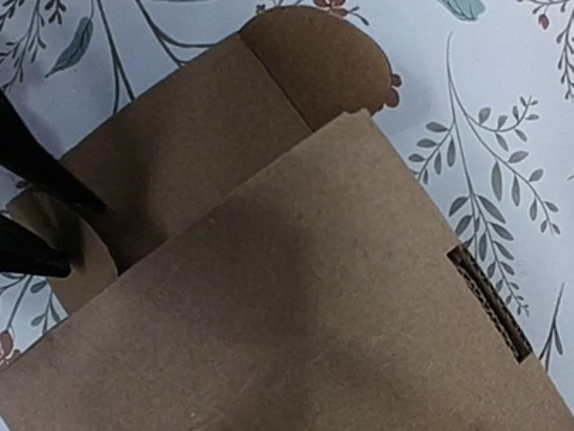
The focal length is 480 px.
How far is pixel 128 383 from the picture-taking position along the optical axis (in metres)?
0.096

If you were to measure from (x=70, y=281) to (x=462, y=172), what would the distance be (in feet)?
0.451

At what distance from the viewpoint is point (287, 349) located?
95 mm

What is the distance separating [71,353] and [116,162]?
0.076 metres

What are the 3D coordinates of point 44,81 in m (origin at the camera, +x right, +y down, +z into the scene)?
(-0.092, -0.051, 0.163)

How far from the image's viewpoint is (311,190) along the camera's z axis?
0.319ft

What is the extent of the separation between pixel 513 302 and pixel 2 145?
164mm

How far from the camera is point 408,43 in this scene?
162 mm

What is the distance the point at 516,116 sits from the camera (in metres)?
0.159

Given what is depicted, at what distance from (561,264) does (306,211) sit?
0.372 ft

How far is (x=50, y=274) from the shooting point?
5.21 inches

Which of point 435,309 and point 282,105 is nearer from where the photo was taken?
point 435,309

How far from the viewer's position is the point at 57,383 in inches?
3.79

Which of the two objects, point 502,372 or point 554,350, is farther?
point 554,350

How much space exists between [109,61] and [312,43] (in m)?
0.076

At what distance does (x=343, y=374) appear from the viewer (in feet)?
0.308

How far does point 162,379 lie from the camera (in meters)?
0.096

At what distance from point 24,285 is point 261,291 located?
109 millimetres

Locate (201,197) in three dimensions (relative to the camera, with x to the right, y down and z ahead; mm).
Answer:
(-27, -6, 153)

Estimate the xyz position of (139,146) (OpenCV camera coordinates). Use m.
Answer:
(-0.049, -0.023, 0.155)

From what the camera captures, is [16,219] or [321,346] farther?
[16,219]
